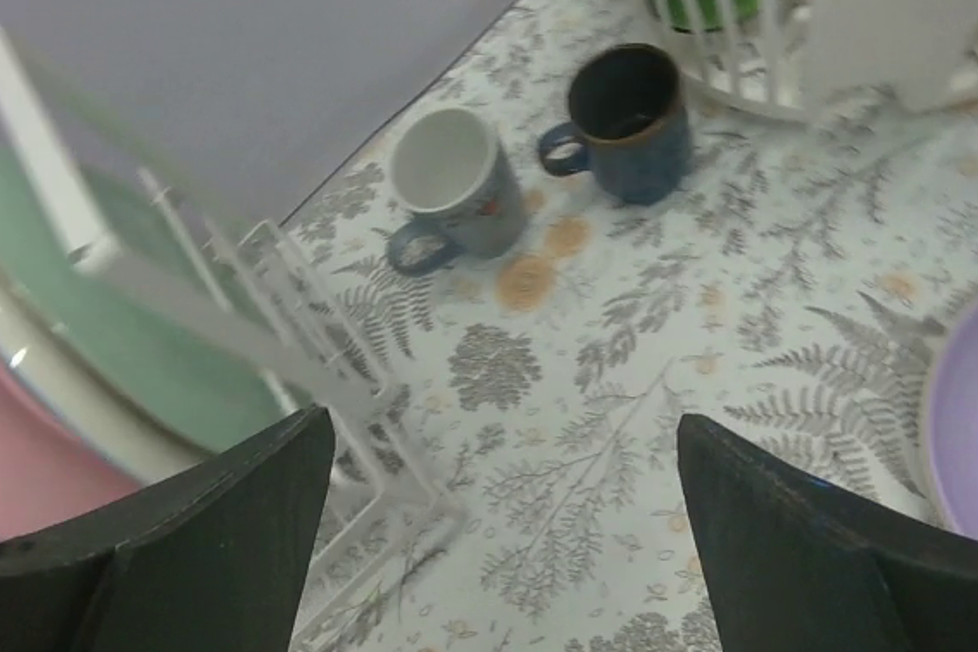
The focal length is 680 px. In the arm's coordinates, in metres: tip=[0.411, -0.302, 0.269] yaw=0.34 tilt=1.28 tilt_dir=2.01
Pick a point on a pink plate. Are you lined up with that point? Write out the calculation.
Pink plate: at (23, 459)
Spot straight below the gripper: (647, 541)
Gap right in the picture ≈ -0.207 m
Gap up in the picture ≈ 0.015 m
Picture right, in the arm's axes = (cos(yaw), sin(yaw)) = (cos(0.34), sin(0.34)) = (0.943, 0.333)
Picture up, in the arm's axes = (-sin(yaw), cos(yaw)) = (-0.333, 0.943)
Move = gap right × picture right + gap up × picture up = -0.207 × (0.943, 0.333) + 0.015 × (-0.333, 0.943) = (-0.200, -0.055) m
Target = tip + move = (0.411, -0.302) + (-0.200, -0.055) = (0.211, -0.357) m
Length of the move = √((-0.200)² + (-0.055)²) = 0.207 m
Lined up (within 0.02 m)? 0.207 ≥ 0.02, so no
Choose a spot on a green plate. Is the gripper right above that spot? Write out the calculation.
Green plate: at (94, 323)
Spot straight below the gripper: (647, 541)
Gap right in the picture ≈ -0.162 m
Gap up in the picture ≈ 0.057 m
Picture right, in the arm's axes = (cos(yaw), sin(yaw)) = (cos(0.34), sin(0.34)) = (0.943, 0.333)
Picture up, in the arm's axes = (-sin(yaw), cos(yaw)) = (-0.333, 0.943)
Move = gap right × picture right + gap up × picture up = -0.162 × (0.943, 0.333) + 0.057 × (-0.333, 0.943) = (-0.172, 0.000) m
Target = tip + move = (0.411, -0.302) + (-0.172, 0.000) = (0.239, -0.302) m
Length of the move = √((-0.172)² + 0.000²) = 0.172 m
Lined up (within 0.02 m)? 0.172 ≥ 0.02, so no
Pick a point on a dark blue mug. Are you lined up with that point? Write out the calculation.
Dark blue mug: at (625, 116)
Spot straight below the gripper: (647, 541)
Gap right in the picture ≈ 0.011 m (as if seen from straight overhead; perspective puts the point's pixel left of the landing spot)
Gap up in the picture ≈ 0.243 m
Picture right, in the arm's axes = (cos(yaw), sin(yaw)) = (cos(0.34), sin(0.34)) = (0.943, 0.333)
Picture up, in the arm's axes = (-sin(yaw), cos(yaw)) = (-0.333, 0.943)
Move = gap right × picture right + gap up × picture up = 0.011 × (0.943, 0.333) + 0.243 × (-0.333, 0.943) = (-0.071, 0.233) m
Target = tip + move = (0.411, -0.302) + (-0.071, 0.233) = (0.340, -0.069) m
Length of the move = √((-0.071)² + 0.233²) = 0.244 m
Lined up (within 0.02 m)? 0.244 ≥ 0.02, so no
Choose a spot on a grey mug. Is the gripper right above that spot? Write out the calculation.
Grey mug: at (456, 187)
Spot straight below the gripper: (647, 541)
Gap right in the picture ≈ -0.084 m
Gap up in the picture ≈ 0.190 m
Picture right, in the arm's axes = (cos(yaw), sin(yaw)) = (cos(0.34), sin(0.34)) = (0.943, 0.333)
Picture up, in the arm's axes = (-sin(yaw), cos(yaw)) = (-0.333, 0.943)
Move = gap right × picture right + gap up × picture up = -0.084 × (0.943, 0.333) + 0.190 × (-0.333, 0.943) = (-0.142, 0.151) m
Target = tip + move = (0.411, -0.302) + (-0.142, 0.151) = (0.269, -0.151) m
Length of the move = √((-0.142)² + 0.151²) = 0.207 m
Lined up (within 0.02 m)? 0.207 ≥ 0.02, so no
